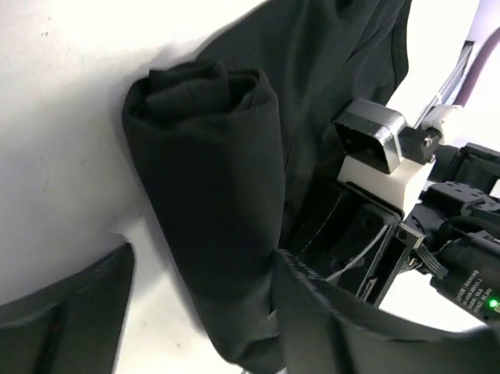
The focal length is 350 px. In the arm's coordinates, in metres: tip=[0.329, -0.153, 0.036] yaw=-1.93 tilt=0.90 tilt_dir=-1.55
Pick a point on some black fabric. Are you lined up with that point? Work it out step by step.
Black fabric: pixel (327, 53)
Going straight down, the gripper lands at: (201, 255)
Error right in the picture ≈ 0.116 m
Error up in the picture ≈ 0.067 m
Picture right, in the arm's axes = (cos(yaw), sin(yaw)) = (cos(-1.93), sin(-1.93)) = (-0.352, -0.936)
Picture up, in the arm's axes = (-sin(yaw), cos(yaw)) = (0.936, -0.352)
Move = error right × picture right + error up × picture up = 0.116 × (-0.352, -0.936) + 0.067 × (0.936, -0.352) = (0.022, -0.132) m
Target = tip + move = (0.329, -0.153) + (0.022, -0.132) = (0.351, -0.285) m
Distance to move = √(0.022² + (-0.132)²) = 0.134 m
Lined up (within 0.02 m)? 0.134 ≥ 0.02, so no
